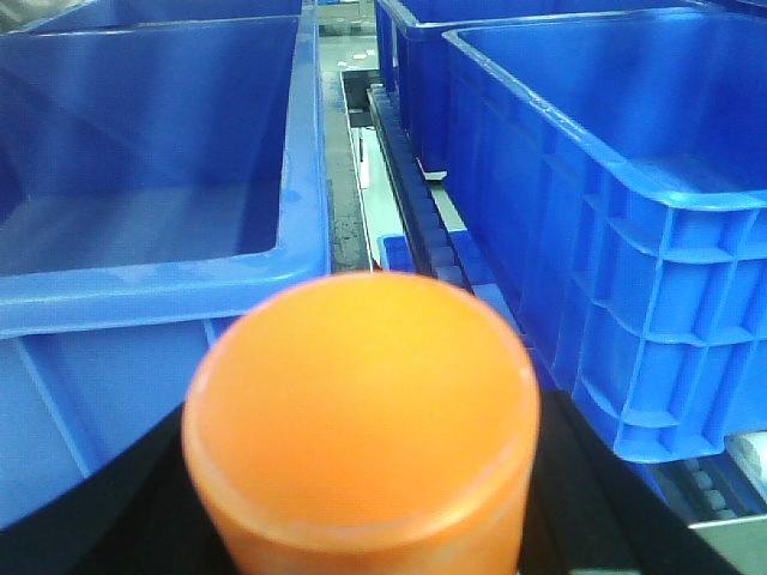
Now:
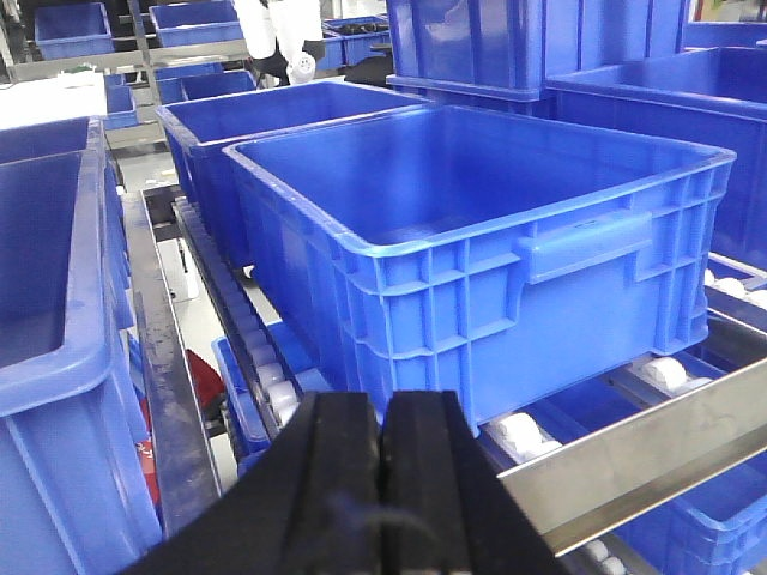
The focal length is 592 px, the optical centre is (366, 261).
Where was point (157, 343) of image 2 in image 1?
[344, 239]
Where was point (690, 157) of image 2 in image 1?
out of view
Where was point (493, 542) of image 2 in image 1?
on the gripper
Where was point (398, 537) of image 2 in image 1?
on the gripper
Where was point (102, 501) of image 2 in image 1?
hidden
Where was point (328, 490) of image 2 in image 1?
on the gripper
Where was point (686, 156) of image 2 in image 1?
out of view
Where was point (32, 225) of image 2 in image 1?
[242, 90]
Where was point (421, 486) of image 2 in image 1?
on the gripper
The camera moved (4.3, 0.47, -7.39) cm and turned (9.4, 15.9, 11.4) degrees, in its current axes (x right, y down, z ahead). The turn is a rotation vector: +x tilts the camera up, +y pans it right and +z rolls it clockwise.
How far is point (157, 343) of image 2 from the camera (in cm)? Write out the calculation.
Match in image 1: (344, 239)
Lens distortion: small
Without the rotation = (344, 239) rotated by (-9.4, -15.9, -11.4) degrees = (179, 360)
Shift in x = 179 − 157 = 22 px
Pixels from centre = 179 − 366 = -187 px
Depth = (focal length × move right − pixels from centre × move ahead) / shift = (592 × 4.3 − (-187) × (-7.39)) / 22 = (2545.6 − 1381.93) / 22 = 1163.67 / 22 = 52.9 cm
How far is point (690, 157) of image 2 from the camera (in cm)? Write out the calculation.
Match in image 1: out of view, so can't triangulate
Depth ≈ 46.6 cm
